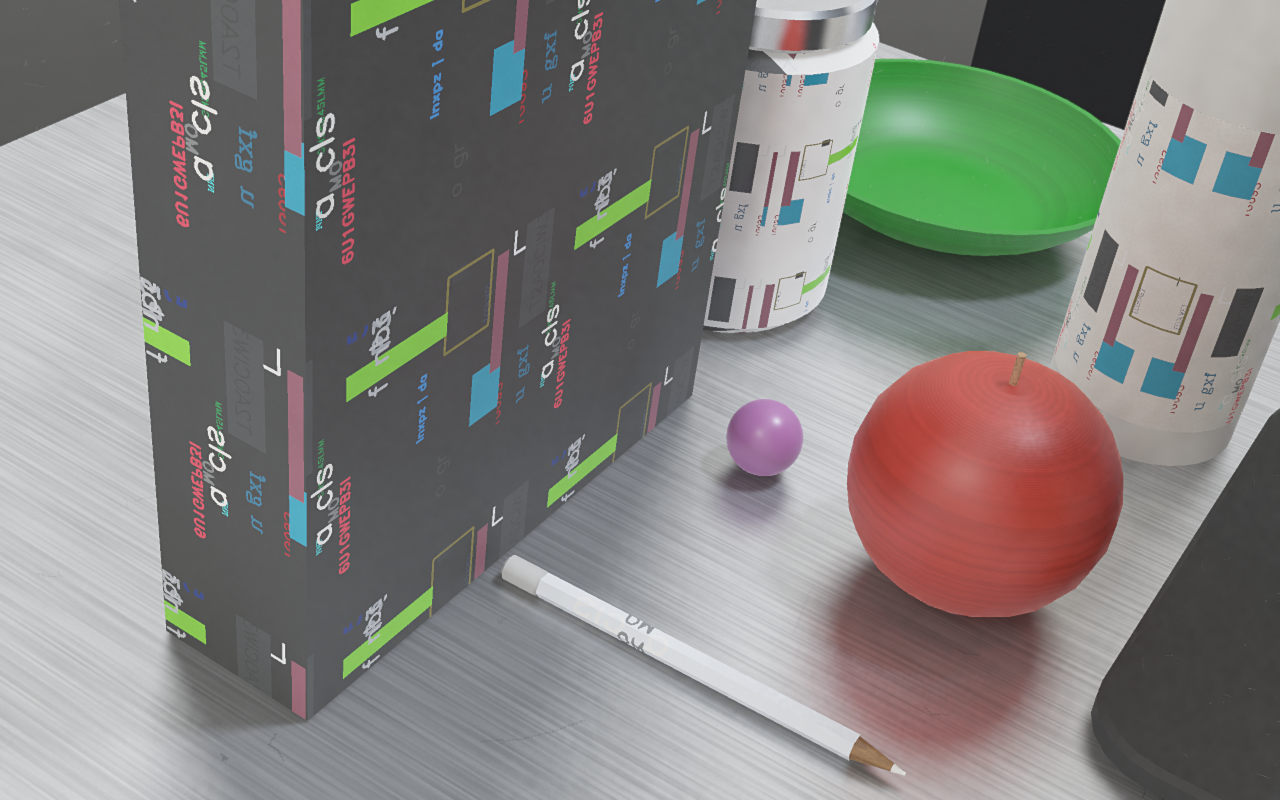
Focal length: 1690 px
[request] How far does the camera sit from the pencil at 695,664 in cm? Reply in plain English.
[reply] The distance from the camera to the pencil at 695,664 is 47.9 centimetres.
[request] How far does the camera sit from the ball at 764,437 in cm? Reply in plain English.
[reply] The distance from the camera to the ball at 764,437 is 54.5 centimetres.
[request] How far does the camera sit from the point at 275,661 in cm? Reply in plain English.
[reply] The distance from the camera to the point at 275,661 is 44.9 centimetres.
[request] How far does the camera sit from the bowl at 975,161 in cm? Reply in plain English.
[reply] The distance from the camera to the bowl at 975,161 is 75.2 centimetres.
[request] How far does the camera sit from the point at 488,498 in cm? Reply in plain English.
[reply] The distance from the camera to the point at 488,498 is 49.0 centimetres.
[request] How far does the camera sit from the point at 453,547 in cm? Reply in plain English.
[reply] The distance from the camera to the point at 453,547 is 48.4 centimetres.
